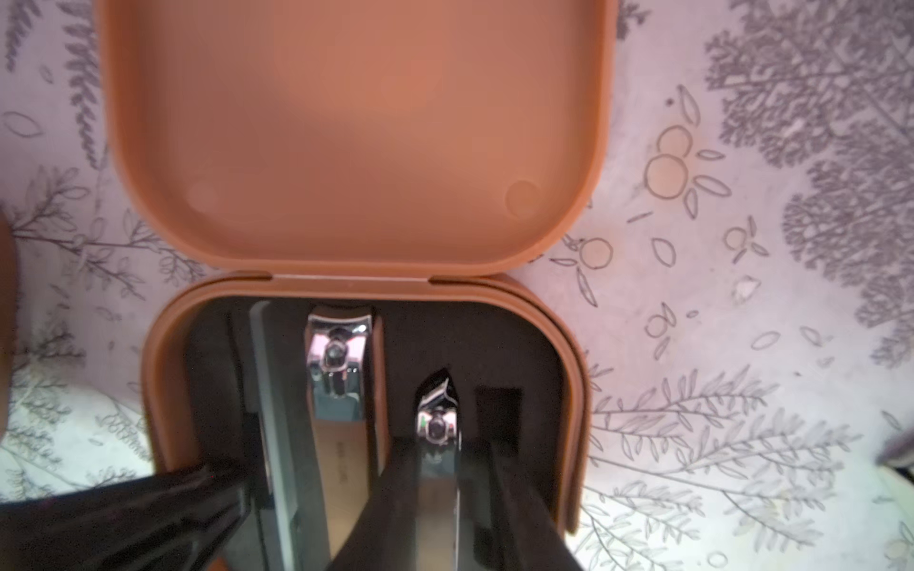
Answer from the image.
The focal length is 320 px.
> If the robot finishes with the grey file seen at (268, 396) and moves on to the small slanted clipper seen at (438, 410), is its sideways motion in the image to the right or left?
Right.
> Starting from the centre of the picture, which direction leads away from the grey file seen at (268, 396), right or left?
Right.
